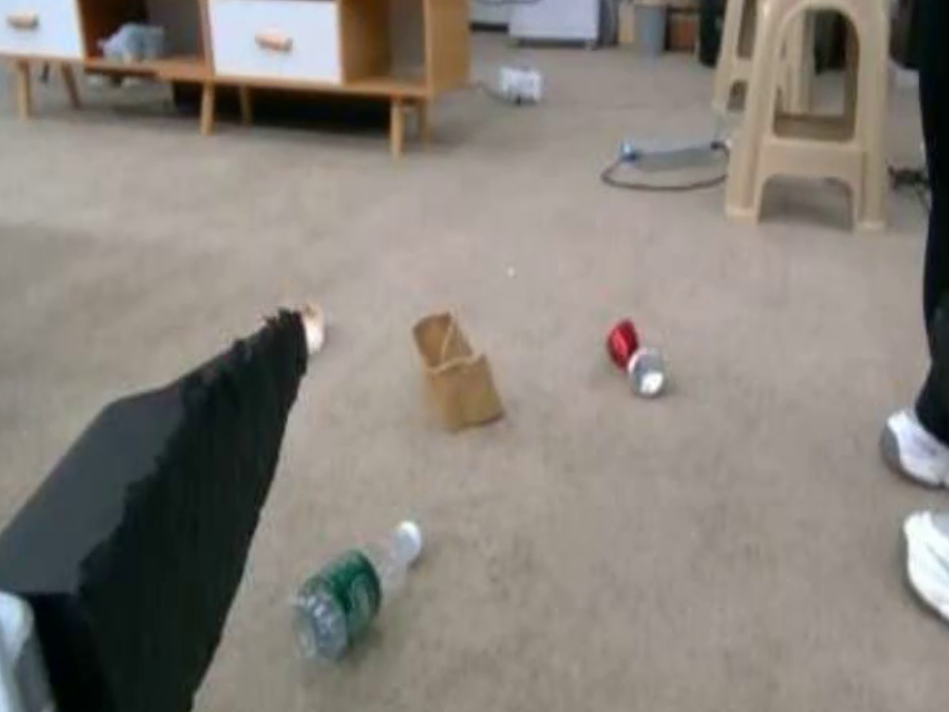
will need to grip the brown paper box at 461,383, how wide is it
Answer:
3.3 inches
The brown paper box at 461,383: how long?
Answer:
6.6 inches
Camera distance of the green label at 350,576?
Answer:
28.8 inches
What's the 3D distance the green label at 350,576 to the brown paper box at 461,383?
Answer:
13.9 inches
